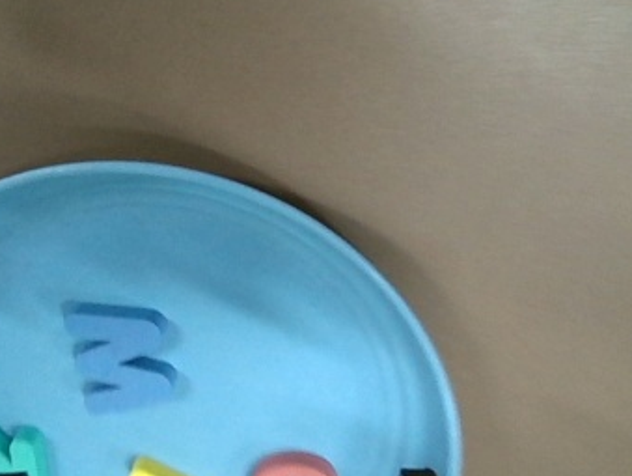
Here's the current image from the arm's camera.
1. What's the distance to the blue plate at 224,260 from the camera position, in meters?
That's 0.220 meters.
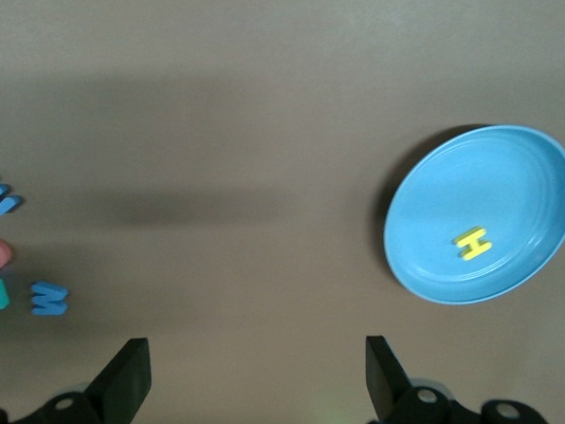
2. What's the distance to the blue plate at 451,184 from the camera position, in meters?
That's 0.366 meters.
